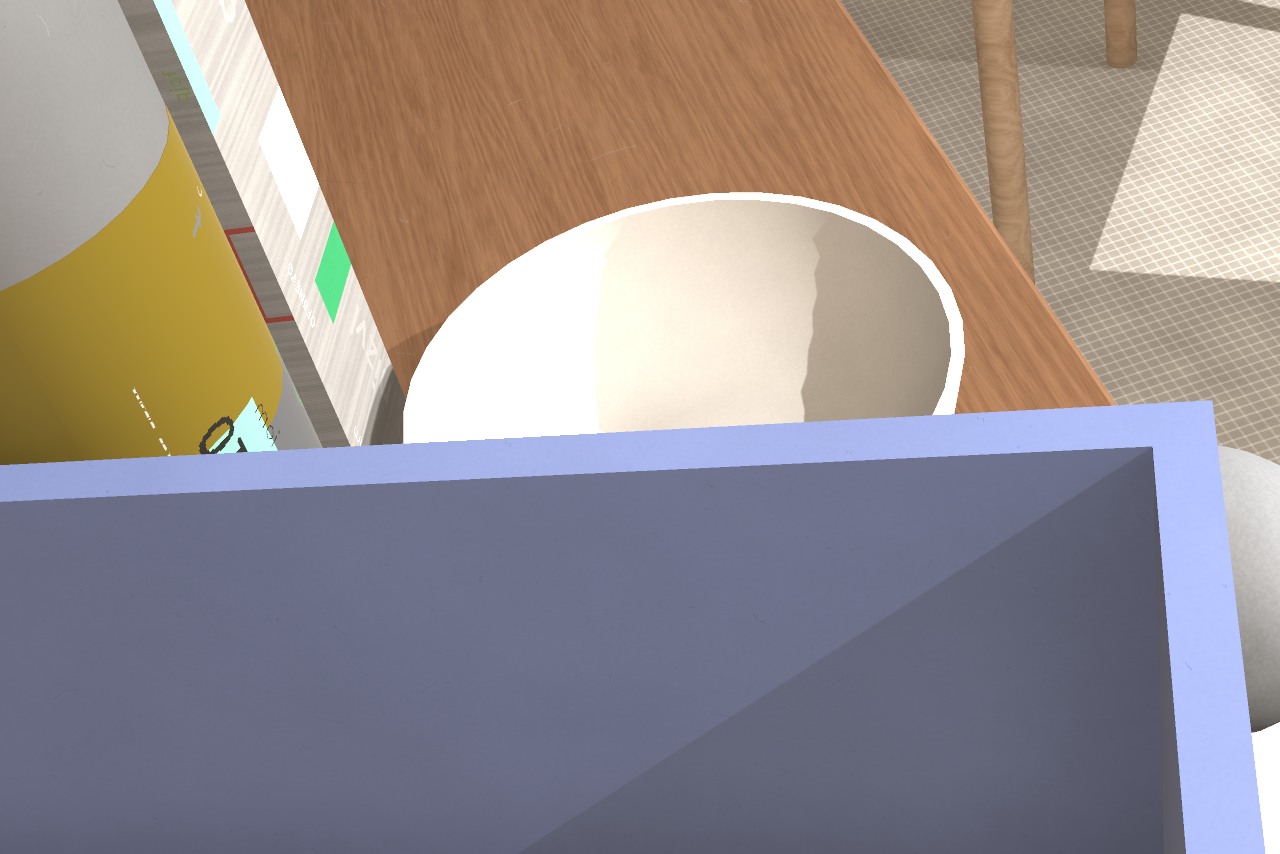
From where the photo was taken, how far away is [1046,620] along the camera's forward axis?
11.52 inches

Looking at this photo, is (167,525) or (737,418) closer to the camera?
(167,525)

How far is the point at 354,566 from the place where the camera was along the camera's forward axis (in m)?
0.307

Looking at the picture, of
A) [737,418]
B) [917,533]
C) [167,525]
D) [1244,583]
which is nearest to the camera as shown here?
[917,533]

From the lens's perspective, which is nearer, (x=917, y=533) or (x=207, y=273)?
(x=917, y=533)

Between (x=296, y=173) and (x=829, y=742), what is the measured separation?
178mm

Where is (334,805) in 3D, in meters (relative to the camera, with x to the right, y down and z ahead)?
(-0.060, 0.075, 0.361)

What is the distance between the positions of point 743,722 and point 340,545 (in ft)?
0.255

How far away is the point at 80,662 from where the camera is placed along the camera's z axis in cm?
33.8

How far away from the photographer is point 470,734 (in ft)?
1.106

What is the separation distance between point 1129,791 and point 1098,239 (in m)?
1.283

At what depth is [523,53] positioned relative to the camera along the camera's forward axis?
618mm

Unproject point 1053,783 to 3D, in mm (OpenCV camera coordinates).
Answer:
(73, 63, 323)

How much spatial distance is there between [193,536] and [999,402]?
0.219m

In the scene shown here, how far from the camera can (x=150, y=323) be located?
32.1 cm

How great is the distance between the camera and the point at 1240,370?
1.403 meters

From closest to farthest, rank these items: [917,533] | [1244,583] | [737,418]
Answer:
[917,533] < [1244,583] < [737,418]

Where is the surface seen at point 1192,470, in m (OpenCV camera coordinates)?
(0.078, 0.006, 0.258)

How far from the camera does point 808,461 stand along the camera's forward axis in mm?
275

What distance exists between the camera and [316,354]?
40.9 centimetres

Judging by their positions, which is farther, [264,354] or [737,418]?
[737,418]

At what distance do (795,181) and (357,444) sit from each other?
0.171m

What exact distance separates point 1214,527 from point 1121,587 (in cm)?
3.7
